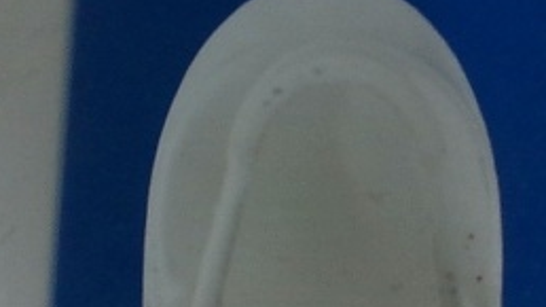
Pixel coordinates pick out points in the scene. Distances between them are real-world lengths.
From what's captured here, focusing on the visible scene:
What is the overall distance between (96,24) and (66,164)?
0.080 feet

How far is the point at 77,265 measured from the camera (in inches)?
6.54

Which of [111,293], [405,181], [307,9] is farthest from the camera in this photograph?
[111,293]

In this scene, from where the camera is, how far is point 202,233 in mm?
129

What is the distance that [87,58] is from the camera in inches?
6.22

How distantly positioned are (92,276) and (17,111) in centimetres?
3.1

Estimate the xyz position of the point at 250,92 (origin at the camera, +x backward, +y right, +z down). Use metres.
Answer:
(-0.130, -0.003, -0.008)

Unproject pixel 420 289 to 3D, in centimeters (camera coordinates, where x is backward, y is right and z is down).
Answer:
(-11.8, 1.8, 1.7)

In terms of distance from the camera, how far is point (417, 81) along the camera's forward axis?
142mm

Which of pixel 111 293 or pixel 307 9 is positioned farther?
pixel 111 293

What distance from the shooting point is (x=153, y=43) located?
0.155m

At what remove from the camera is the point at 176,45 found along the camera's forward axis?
154 mm

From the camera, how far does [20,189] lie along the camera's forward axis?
0.165 metres

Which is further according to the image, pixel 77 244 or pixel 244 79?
pixel 77 244

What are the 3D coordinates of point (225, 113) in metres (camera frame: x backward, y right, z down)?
(-0.138, -0.007, -0.006)

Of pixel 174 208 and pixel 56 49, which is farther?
pixel 56 49

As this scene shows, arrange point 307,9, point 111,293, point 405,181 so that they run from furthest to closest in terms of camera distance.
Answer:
1. point 111,293
2. point 307,9
3. point 405,181

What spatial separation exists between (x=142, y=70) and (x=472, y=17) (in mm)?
52

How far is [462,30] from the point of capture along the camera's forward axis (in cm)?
14.4

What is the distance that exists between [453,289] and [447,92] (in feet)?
0.099

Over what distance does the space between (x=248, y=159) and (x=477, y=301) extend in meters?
0.049

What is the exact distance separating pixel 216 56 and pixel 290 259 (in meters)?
0.042

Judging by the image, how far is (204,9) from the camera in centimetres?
15.2
